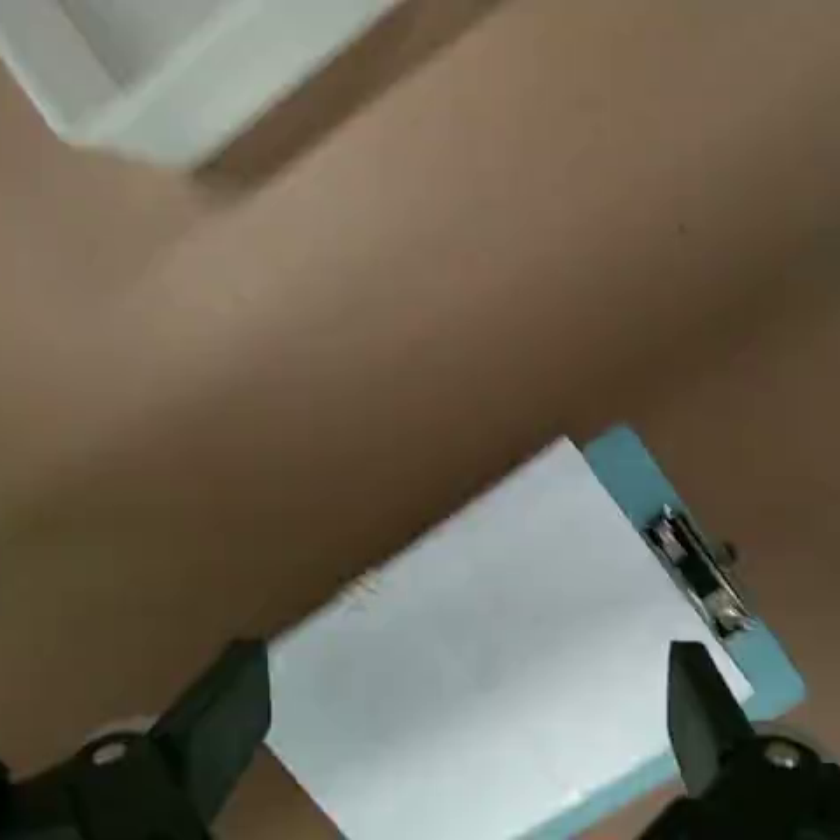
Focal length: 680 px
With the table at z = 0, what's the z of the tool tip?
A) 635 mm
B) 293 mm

B

